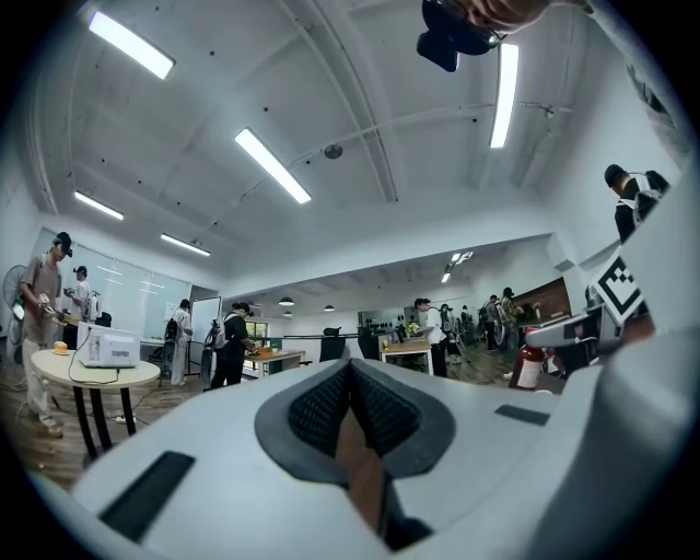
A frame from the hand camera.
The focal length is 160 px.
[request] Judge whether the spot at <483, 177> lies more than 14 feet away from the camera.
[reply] no
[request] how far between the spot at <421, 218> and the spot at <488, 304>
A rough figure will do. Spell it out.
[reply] thirteen feet
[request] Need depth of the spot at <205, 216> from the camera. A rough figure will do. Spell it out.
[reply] ten feet
